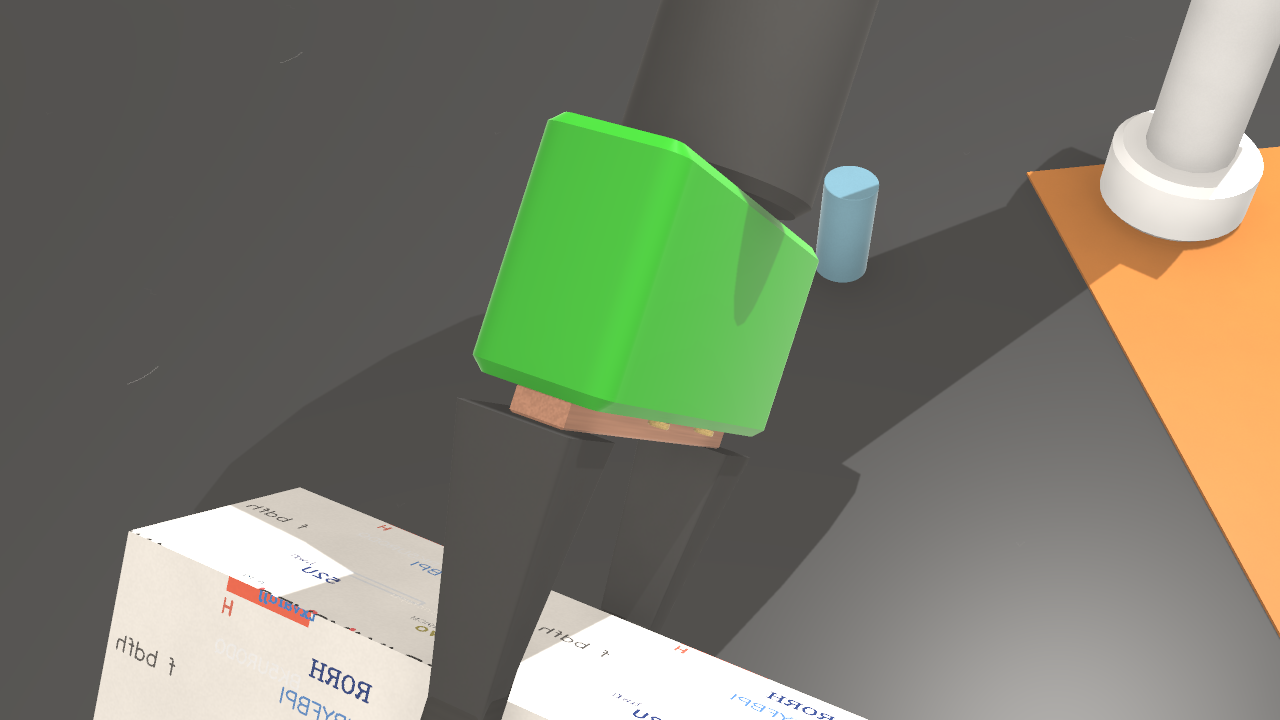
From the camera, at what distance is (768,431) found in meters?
0.58

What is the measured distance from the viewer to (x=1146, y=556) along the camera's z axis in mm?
536

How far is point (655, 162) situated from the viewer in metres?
0.25

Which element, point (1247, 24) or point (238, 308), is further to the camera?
point (238, 308)

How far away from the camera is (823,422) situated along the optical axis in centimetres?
58.7

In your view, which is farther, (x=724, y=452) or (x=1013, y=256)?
(x=1013, y=256)

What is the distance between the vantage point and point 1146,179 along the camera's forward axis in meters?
0.65

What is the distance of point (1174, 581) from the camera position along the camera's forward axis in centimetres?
52.8

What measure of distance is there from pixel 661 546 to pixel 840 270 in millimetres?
322

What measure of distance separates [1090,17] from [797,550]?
449 mm

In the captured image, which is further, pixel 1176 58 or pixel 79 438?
pixel 1176 58

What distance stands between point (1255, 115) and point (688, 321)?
58.6 cm

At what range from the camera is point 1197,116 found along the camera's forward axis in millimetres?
626

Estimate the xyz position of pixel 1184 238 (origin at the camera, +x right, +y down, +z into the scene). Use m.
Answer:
(0.273, -0.061, 0.658)

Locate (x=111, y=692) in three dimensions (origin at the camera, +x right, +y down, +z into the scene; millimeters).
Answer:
(-128, 81, 318)

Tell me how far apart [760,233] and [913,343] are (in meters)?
0.33

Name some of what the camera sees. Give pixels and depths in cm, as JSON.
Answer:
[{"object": "cylinder", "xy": [846, 223], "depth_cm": 62.1}]

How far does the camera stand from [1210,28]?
59.7cm
